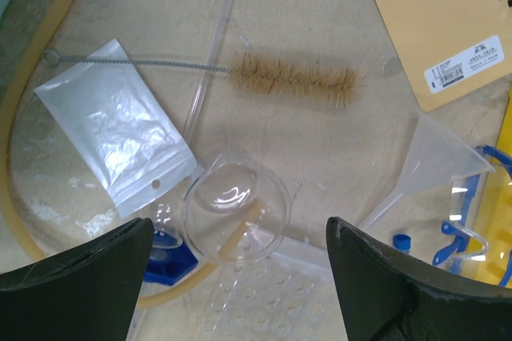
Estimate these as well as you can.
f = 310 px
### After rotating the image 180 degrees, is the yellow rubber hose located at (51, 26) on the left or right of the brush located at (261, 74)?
right

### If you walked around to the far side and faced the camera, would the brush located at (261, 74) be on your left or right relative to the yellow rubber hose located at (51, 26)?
left

